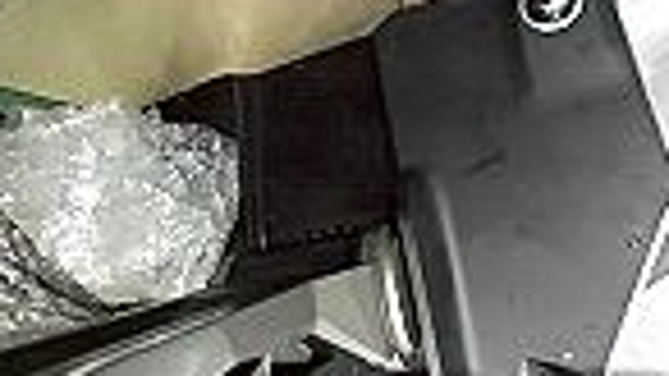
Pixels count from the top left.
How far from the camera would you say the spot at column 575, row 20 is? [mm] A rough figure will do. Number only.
373
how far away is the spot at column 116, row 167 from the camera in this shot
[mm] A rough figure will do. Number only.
361
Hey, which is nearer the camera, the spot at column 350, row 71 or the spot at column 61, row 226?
spot at column 61, row 226
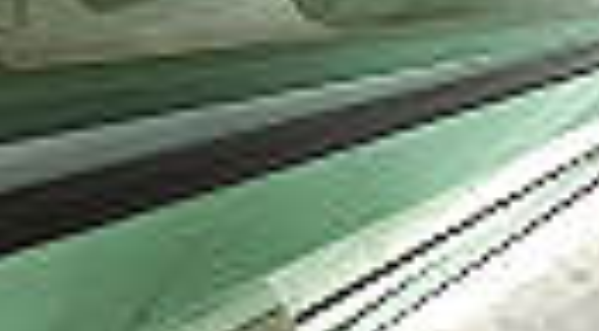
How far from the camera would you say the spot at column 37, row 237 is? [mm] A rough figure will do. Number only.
162
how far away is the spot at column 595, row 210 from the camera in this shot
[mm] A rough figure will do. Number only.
1033
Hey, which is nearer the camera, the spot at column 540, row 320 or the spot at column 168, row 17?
spot at column 168, row 17
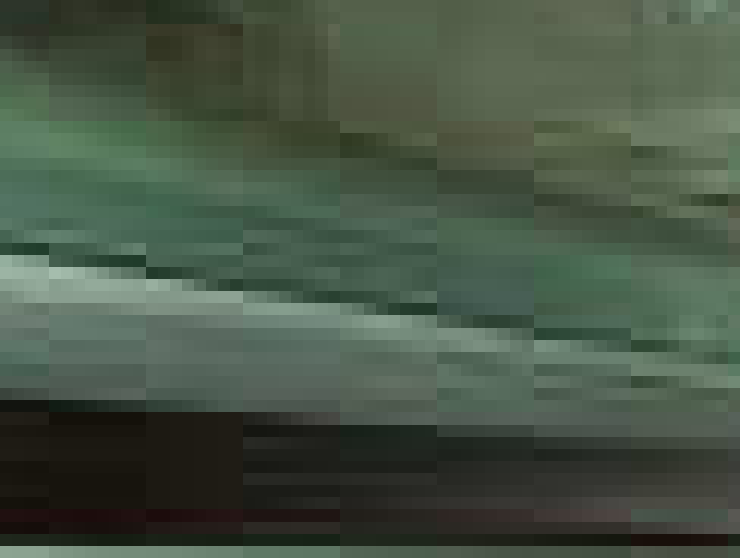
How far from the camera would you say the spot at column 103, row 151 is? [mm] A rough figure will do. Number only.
139
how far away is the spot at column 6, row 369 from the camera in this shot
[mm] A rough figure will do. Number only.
127
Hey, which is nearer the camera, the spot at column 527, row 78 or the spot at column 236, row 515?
spot at column 236, row 515
